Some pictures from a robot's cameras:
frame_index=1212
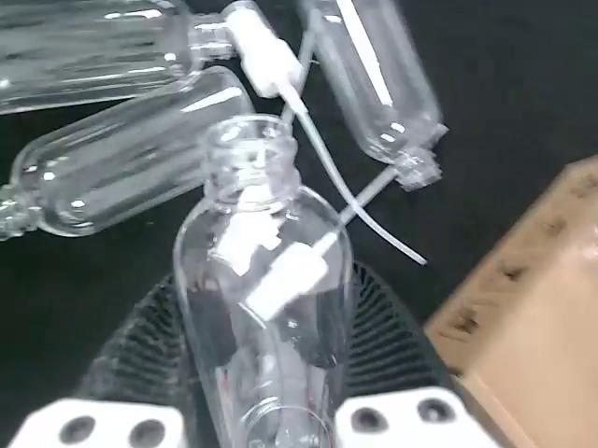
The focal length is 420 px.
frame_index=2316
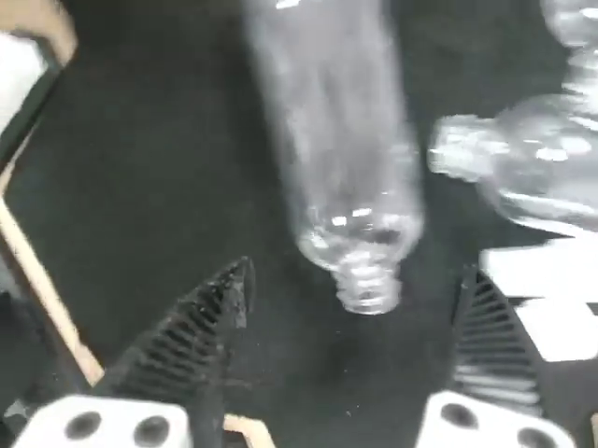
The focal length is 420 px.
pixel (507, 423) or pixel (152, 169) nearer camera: pixel (507, 423)
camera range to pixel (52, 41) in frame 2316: 14.0 centimeters
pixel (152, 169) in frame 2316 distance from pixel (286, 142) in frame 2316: 4.9 centimeters
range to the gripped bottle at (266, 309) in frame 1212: 10.3 centimeters
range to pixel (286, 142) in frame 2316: 15.1 centimeters
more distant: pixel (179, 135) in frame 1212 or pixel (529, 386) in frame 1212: pixel (529, 386) in frame 1212
